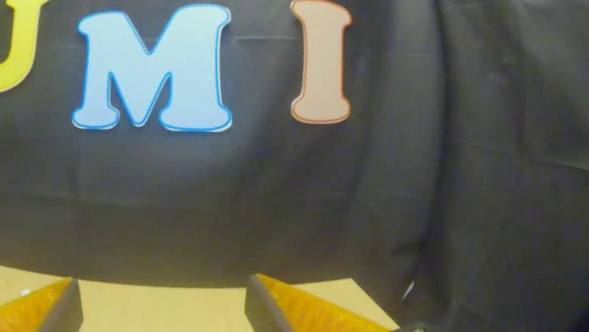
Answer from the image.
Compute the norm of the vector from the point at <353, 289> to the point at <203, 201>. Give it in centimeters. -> about 43.1 centimeters
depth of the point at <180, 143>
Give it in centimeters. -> about 66.5 centimeters
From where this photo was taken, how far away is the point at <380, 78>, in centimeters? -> about 78.9 centimeters
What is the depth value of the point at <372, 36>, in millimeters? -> about 796 millimeters
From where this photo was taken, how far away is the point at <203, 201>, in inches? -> about 27.0 inches
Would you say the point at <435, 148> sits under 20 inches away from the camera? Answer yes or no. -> no
